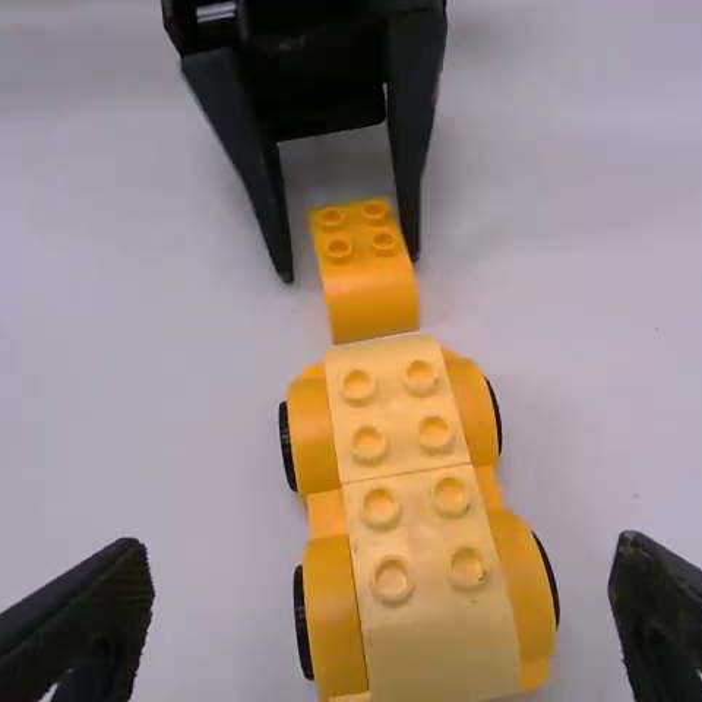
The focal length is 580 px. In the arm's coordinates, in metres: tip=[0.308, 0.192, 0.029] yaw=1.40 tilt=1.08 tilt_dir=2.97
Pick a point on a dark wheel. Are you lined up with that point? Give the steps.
Dark wheel: at (303, 642)
Going straight down, the gripper lands at: (378, 608)
Error right in the image ≈ -0.016 m
Error up in the image ≈ -0.005 m
Image right, in the arm's axes = (cos(yaw), sin(yaw)) = (cos(1.40), sin(1.40)) = (0.170, 0.985)
Image up, in the arm's axes = (-sin(yaw), cos(yaw)) = (-0.985, 0.170)
Move = error right × image right + error up × image up = -0.016 × (0.170, 0.985) + (-0.005) × (-0.985, 0.170) = (0.002, -0.017) m
Goal = tip + move = (0.308, 0.192) + (0.002, -0.017) = (0.310, 0.175) m
Length of the move = √(0.002² + (-0.017)²) = 0.017 m
Lined up (within 0.02 m)? 0.017 < 0.02, so yes
